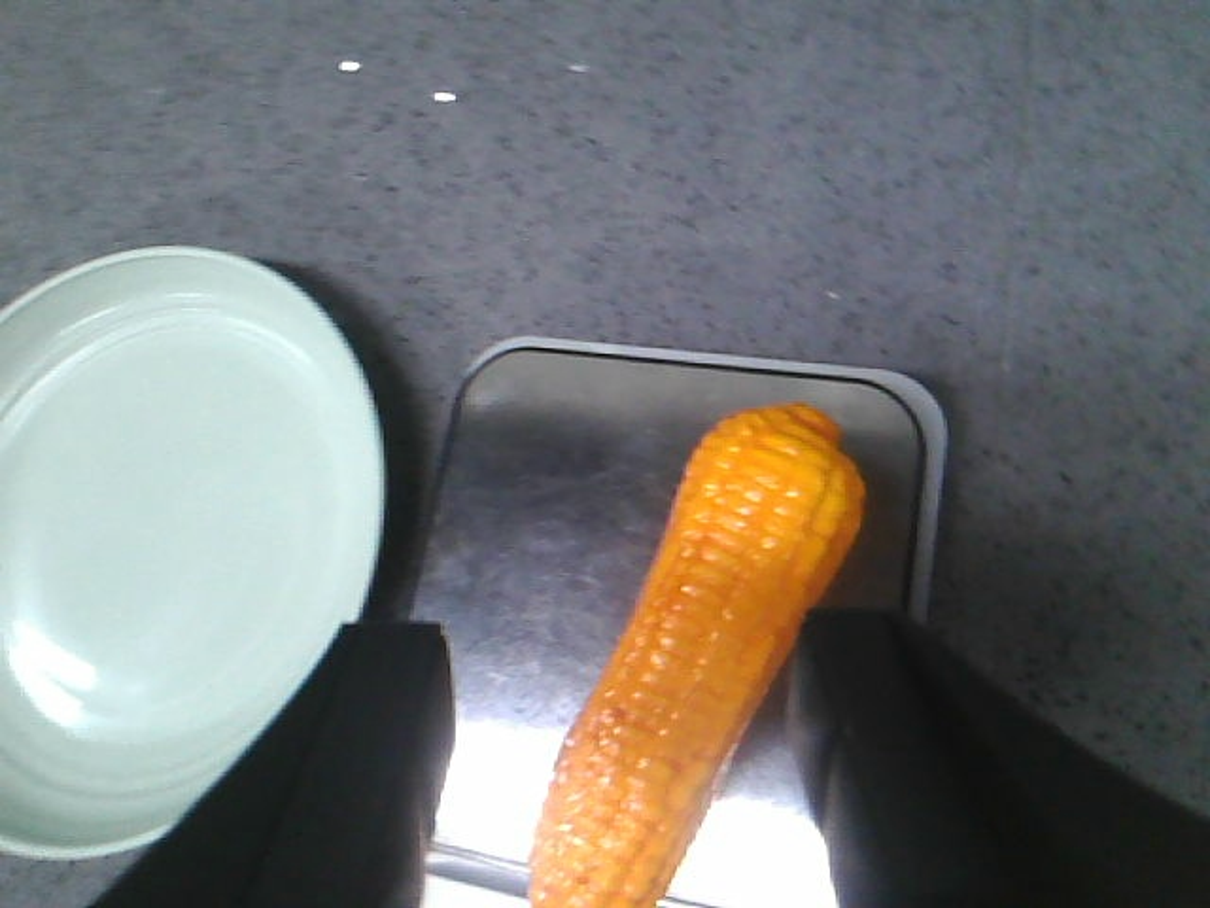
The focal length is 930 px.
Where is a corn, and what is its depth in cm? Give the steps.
Position in the image: (704, 634)
Opposite edges: (623, 634), (760, 702)
Apparent size = √((760 - 623)² + (702 - 634)²) = 153 px
Physical size ≈ 3.5 cm
Depth = focal length · physical size / apparent size = 930 · 3.5 / 153 = 21.3 cm
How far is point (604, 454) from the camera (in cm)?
27.7
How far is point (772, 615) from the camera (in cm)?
21.4
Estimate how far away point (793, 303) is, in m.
0.310
